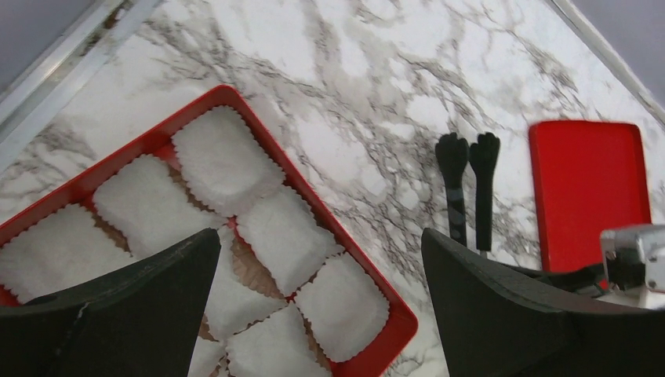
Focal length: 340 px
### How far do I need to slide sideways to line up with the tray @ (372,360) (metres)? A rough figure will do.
0.04 meters to the right

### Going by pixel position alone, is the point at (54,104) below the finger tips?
no

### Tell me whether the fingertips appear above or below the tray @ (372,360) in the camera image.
above

